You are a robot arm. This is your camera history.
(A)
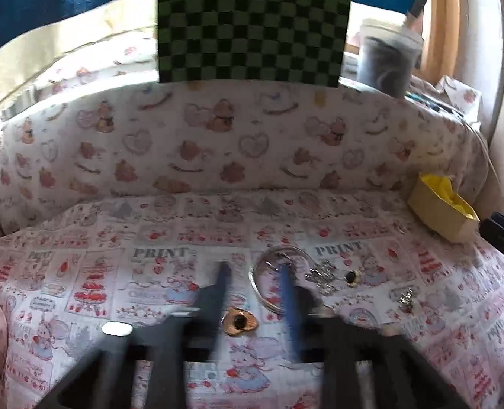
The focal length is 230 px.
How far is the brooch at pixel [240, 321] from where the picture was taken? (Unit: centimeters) 15.0cm
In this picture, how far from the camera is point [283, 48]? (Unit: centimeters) 16.6cm
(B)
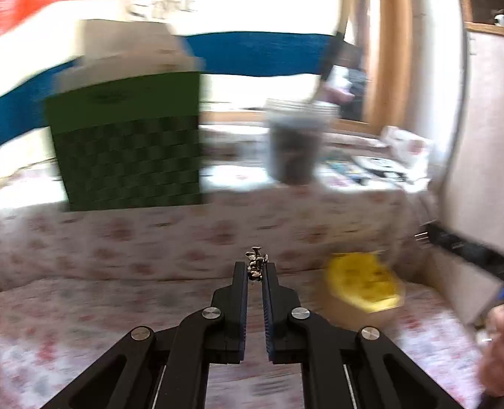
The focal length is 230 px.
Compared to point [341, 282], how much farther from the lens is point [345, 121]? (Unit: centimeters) 12.7cm
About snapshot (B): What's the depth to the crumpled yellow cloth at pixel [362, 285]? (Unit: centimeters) 29.7cm
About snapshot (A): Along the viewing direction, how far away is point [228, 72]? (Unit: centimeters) 17.7cm
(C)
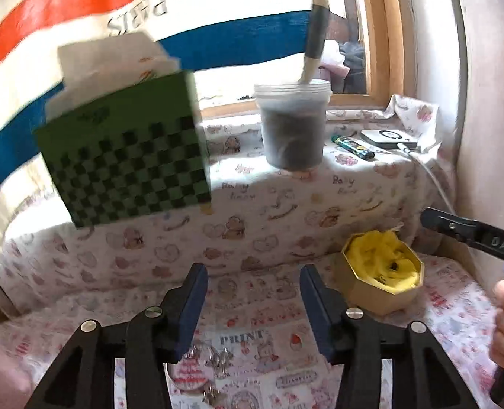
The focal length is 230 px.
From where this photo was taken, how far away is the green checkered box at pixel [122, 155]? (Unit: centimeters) 18.2cm
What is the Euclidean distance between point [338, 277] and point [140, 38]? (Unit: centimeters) 37.2cm
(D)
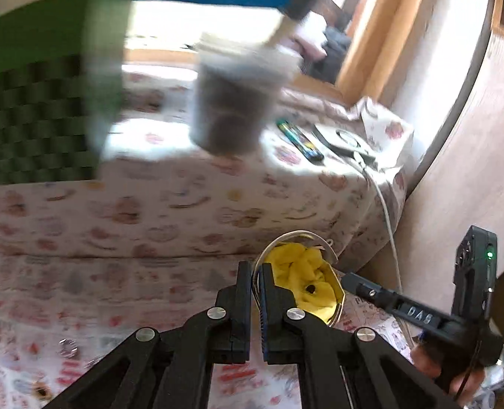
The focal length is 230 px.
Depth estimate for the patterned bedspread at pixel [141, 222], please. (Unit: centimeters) 21.0cm
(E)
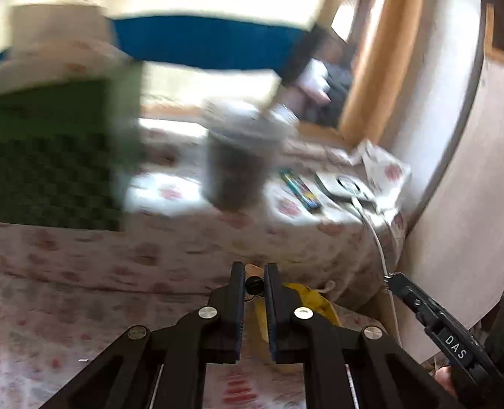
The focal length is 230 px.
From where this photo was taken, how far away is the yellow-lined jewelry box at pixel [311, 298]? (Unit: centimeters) 28.6cm
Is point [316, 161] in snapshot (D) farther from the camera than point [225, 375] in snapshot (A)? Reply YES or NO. YES
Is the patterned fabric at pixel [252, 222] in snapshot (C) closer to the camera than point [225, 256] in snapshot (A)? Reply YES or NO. NO
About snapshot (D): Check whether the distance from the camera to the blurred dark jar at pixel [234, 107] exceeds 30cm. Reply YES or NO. NO
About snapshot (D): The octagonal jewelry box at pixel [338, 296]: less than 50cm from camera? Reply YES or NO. YES
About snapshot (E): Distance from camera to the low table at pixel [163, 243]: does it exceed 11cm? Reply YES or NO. YES
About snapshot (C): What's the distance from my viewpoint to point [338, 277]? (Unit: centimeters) 27.6cm
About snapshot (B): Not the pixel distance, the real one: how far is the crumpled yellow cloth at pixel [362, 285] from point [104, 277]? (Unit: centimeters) 39.3cm
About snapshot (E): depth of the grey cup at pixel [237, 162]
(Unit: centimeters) 21.2cm
